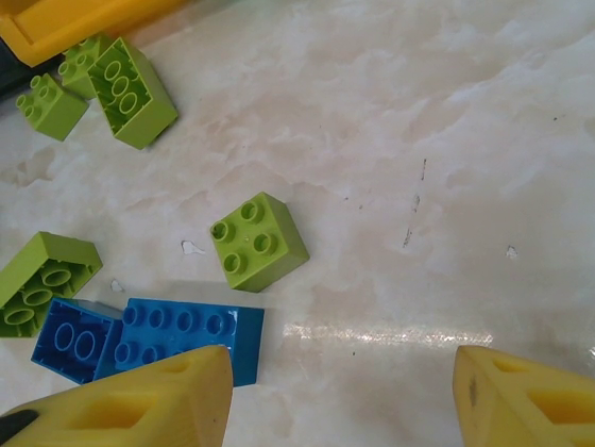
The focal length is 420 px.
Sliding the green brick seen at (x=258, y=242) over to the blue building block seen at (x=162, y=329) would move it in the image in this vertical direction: down.
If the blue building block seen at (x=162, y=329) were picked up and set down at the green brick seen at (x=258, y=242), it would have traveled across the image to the right.
